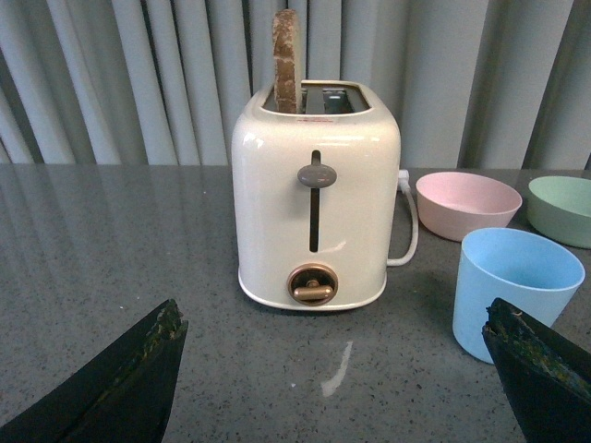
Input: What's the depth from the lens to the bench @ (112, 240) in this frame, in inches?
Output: 16.4 inches
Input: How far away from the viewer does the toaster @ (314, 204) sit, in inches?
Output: 9.8 inches
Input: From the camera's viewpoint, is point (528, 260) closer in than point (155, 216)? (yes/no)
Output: Yes
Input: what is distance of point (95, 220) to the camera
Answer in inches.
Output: 18.0 inches
